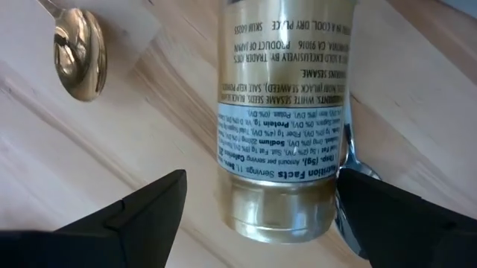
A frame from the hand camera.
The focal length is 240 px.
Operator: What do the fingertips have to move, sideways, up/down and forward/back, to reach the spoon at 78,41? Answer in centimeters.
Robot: The move is 9.8 centimeters to the left, 6.0 centimeters up and 4.2 centimeters forward.
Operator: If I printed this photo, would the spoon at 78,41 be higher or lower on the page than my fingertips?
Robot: The spoon at 78,41 is higher in the photo.
